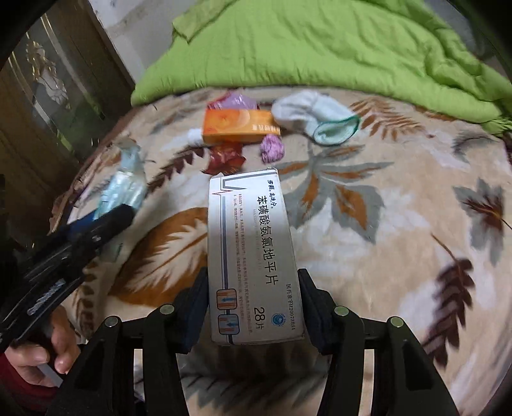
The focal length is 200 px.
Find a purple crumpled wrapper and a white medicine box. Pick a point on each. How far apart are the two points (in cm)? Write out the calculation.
Purple crumpled wrapper: pixel (272, 149), depth ≈ 21.7 cm
White medicine box: pixel (253, 256), depth ≈ 10.9 cm
Difference in the image plane ≈ 10.6 cm
Depth difference = 21.7 − 10.9 = 10.8 cm
Straight-line distance = √(difference in the image plane² + depth difference²) = √(10.6² + 10.8²) = 15.1 cm
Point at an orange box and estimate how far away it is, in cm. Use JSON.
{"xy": [240, 125], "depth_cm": 22.7}
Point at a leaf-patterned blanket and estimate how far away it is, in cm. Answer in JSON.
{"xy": [400, 240], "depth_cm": 13.6}
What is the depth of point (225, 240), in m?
0.117
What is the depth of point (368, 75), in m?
0.256
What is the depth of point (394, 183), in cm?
16.5
